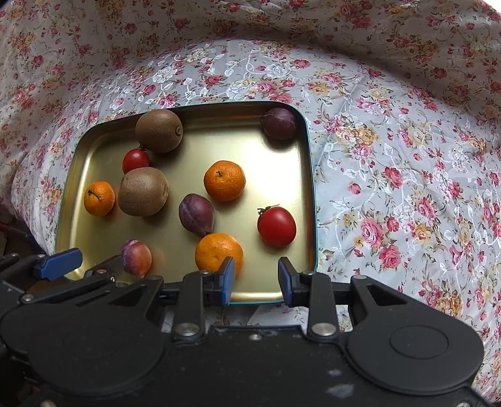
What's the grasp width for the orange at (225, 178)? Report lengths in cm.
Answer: 4.0
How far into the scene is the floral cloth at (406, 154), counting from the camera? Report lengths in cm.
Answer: 24.9
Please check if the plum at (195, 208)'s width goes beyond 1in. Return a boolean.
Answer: true
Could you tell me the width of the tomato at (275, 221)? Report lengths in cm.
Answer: 3.6
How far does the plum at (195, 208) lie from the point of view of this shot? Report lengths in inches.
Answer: 8.4
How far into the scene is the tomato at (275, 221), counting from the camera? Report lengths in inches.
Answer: 8.2
